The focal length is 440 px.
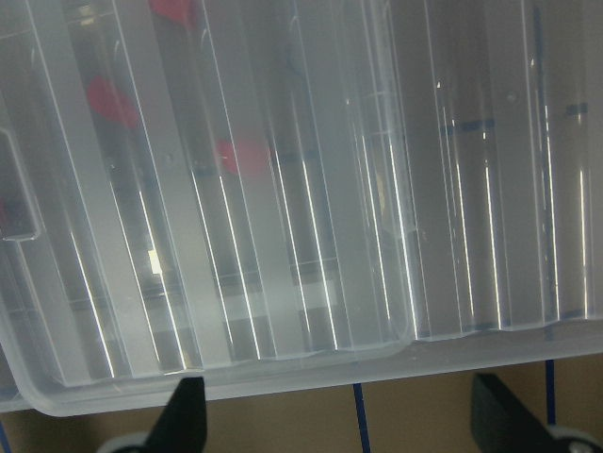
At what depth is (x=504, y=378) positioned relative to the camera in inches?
21.62

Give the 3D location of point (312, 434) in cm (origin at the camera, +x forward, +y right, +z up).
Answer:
(57.2, 0.7, -27.7)

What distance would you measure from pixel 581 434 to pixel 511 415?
0.583m

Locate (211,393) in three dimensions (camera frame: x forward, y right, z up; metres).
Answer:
(0.407, -0.089, -0.158)

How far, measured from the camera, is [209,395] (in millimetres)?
403

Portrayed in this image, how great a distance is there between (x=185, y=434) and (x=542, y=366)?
54.6cm

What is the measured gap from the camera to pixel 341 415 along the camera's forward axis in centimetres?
56.5

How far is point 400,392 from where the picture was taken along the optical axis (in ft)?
1.824

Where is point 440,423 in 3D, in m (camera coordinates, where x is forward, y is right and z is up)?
(0.563, 0.173, -0.259)

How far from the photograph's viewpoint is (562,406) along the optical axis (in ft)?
1.818

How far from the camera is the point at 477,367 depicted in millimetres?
449

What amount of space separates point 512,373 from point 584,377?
0.298 ft

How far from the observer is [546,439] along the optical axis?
0.110 meters

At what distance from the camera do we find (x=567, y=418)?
1.832 feet

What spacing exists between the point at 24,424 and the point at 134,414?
15.5 centimetres

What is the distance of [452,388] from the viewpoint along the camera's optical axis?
552mm
